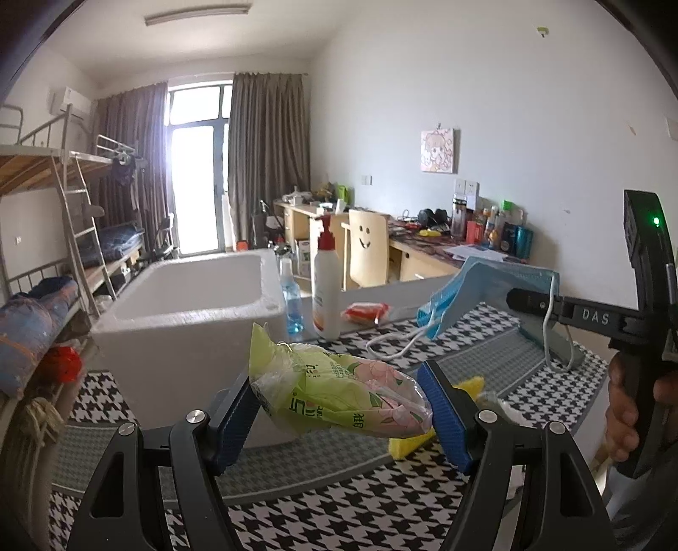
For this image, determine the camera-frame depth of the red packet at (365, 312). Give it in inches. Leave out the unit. 18.7
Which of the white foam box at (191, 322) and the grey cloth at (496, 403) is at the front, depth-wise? white foam box
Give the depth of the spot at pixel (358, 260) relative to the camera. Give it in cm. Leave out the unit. 143.5
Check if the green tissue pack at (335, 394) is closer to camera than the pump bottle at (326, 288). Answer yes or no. yes
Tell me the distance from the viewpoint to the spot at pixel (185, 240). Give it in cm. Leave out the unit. 331.3
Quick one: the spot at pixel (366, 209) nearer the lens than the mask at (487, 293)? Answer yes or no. no
